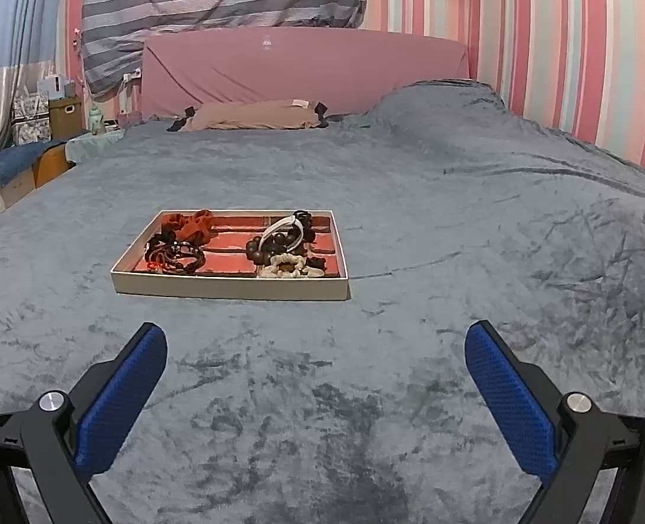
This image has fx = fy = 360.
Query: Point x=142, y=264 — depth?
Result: 53.9 cm
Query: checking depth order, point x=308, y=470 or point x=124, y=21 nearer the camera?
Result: point x=308, y=470
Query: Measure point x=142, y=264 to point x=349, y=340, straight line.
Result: 35.2 cm
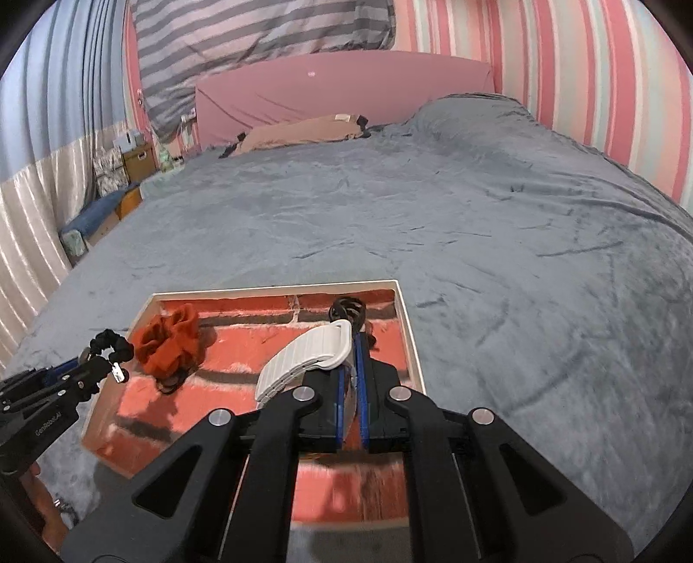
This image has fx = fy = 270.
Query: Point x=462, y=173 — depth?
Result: 69.0 cm
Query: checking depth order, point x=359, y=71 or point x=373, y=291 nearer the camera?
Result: point x=373, y=291
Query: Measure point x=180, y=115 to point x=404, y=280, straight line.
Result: 194.1 cm
